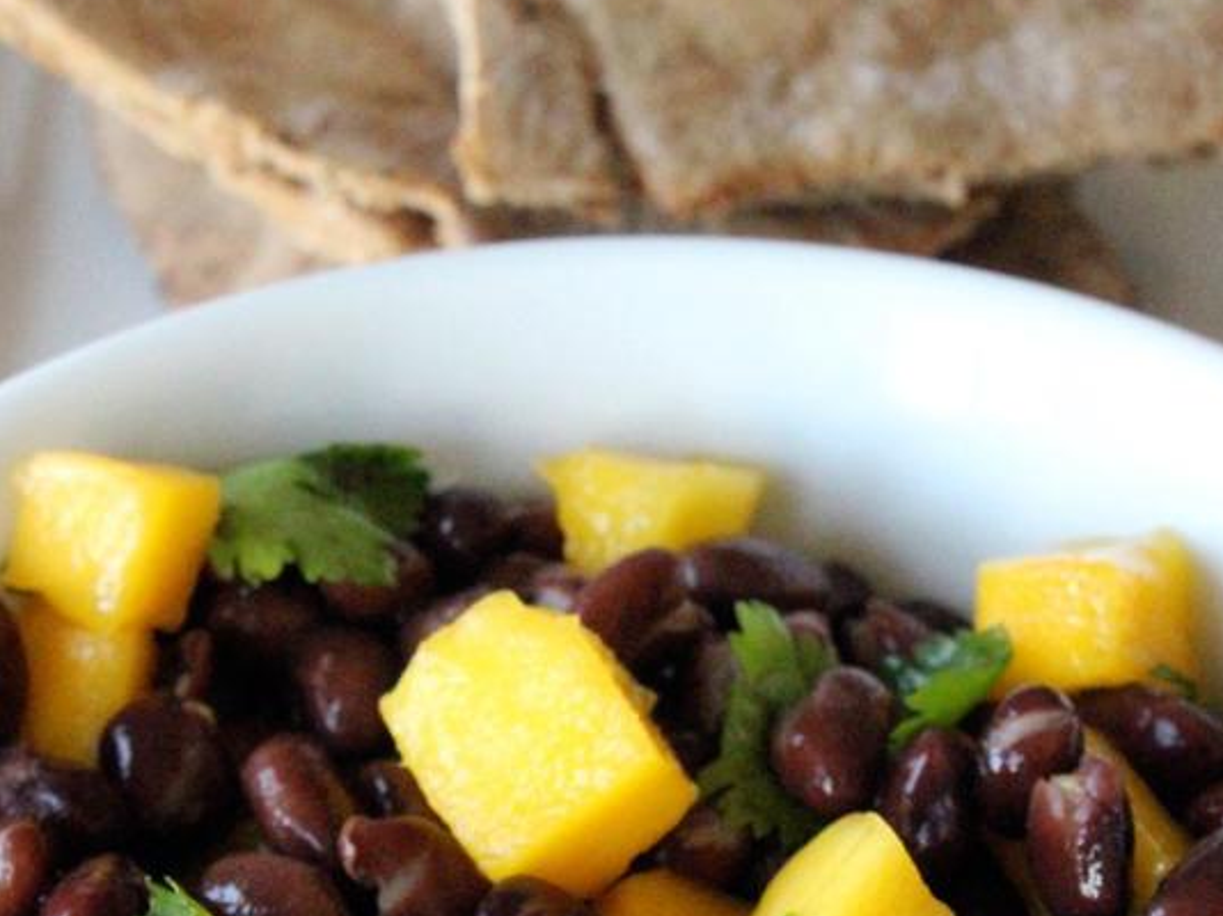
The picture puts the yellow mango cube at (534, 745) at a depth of 271 millimetres.
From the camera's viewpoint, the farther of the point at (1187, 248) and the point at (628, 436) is the point at (1187, 248).
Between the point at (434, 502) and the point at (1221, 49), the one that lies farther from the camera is the point at (1221, 49).
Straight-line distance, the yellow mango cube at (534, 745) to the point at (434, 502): 36 millimetres.
